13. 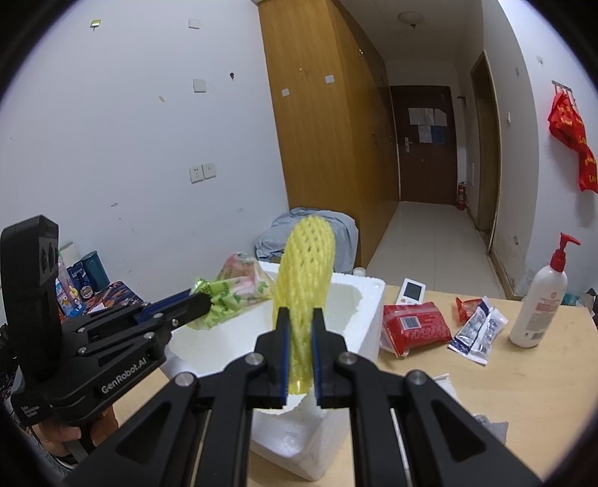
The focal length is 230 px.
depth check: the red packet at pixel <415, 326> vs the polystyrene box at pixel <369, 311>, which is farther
red packet
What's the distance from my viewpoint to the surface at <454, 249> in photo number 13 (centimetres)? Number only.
197.5
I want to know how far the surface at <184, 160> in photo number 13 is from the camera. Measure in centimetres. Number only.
100.2
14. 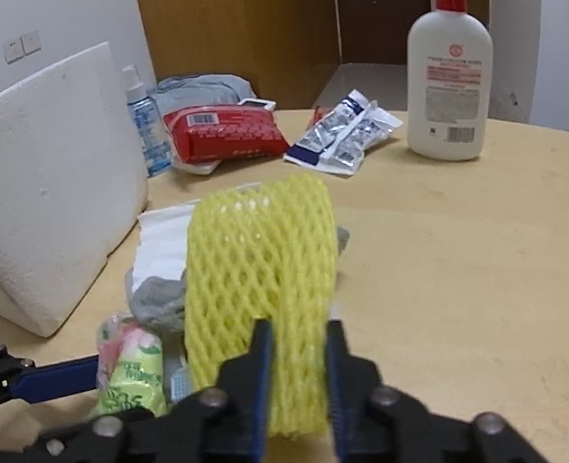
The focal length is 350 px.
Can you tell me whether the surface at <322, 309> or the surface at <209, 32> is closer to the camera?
surface at <322, 309>
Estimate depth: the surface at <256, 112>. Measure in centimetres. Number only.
35.8
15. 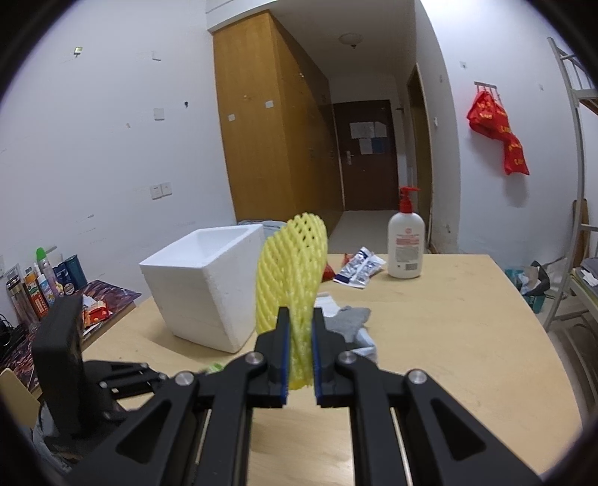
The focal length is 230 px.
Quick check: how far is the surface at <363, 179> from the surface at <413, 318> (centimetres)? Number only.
392.9
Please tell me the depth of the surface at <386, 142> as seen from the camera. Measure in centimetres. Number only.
347.0
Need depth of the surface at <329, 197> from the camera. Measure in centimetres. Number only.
295.9
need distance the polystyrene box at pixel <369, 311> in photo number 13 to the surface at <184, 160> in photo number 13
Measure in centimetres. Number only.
117.3
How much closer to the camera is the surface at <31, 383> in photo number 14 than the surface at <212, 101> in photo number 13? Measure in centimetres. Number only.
92.1
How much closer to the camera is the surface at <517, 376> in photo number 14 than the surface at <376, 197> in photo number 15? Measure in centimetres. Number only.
376.9
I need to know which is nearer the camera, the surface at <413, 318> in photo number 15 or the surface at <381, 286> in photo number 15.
surface at <413, 318> in photo number 15
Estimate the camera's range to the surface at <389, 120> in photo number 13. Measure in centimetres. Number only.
273.0
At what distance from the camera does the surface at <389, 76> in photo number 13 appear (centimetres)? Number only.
272.2
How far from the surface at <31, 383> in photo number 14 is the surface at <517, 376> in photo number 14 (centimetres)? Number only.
24.9
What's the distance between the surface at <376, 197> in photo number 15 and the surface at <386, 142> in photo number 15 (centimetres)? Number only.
101.7
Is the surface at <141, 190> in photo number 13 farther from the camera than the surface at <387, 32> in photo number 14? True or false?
False
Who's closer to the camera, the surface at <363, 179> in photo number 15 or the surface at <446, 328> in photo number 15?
surface at <446, 328> in photo number 15
